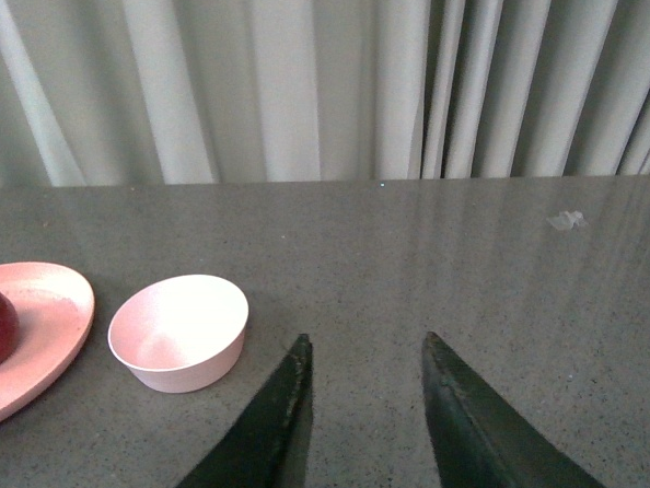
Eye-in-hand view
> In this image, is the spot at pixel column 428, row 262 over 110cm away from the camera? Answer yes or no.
No
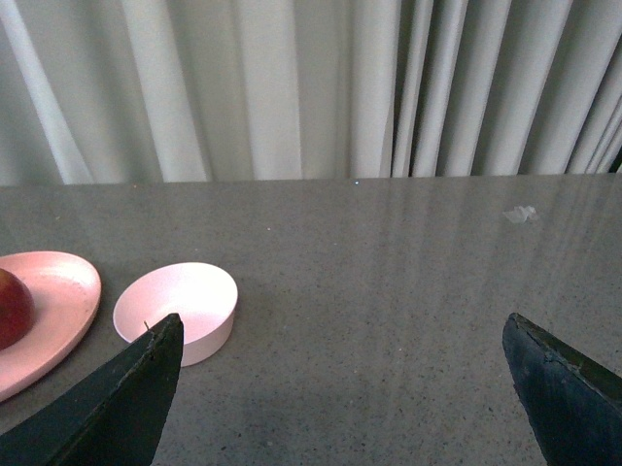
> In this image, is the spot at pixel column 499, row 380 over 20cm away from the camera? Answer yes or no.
Yes
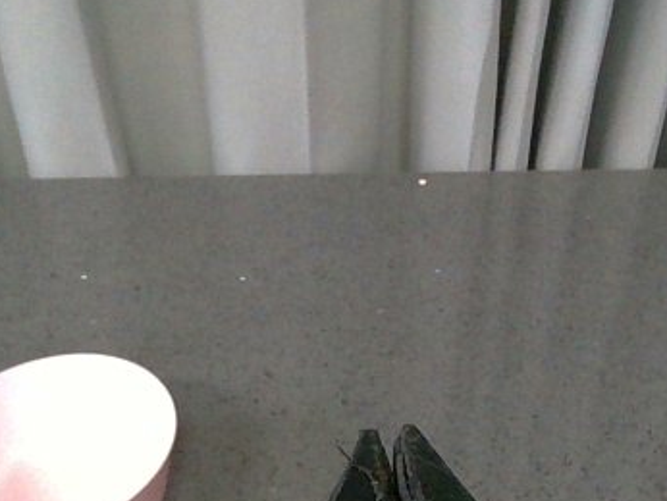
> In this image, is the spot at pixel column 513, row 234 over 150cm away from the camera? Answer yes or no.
No
